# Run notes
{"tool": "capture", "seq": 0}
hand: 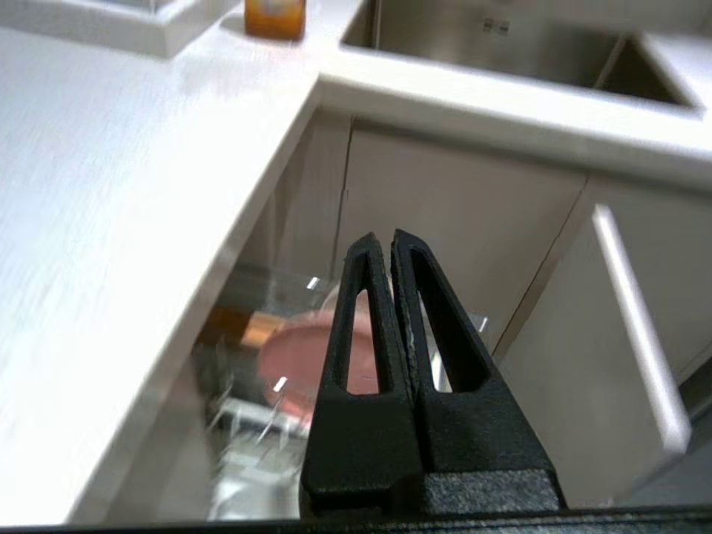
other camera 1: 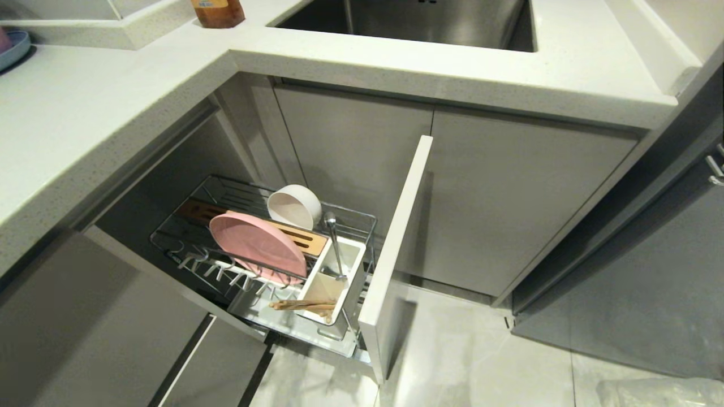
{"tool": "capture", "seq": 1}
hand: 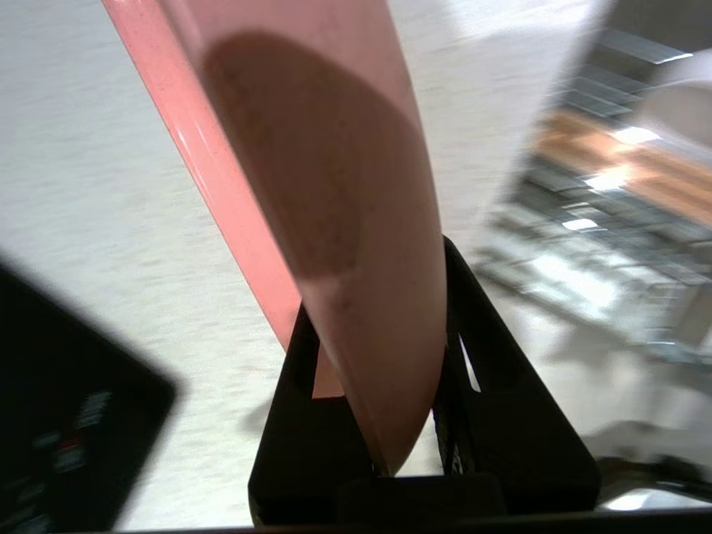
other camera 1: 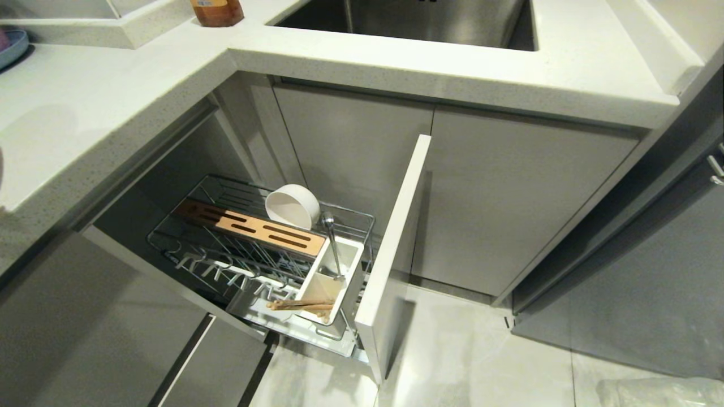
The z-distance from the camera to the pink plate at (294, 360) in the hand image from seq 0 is 60.1 cm.
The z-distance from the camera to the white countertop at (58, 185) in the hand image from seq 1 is 28.3 cm.
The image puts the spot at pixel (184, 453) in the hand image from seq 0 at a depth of 44.4 cm.
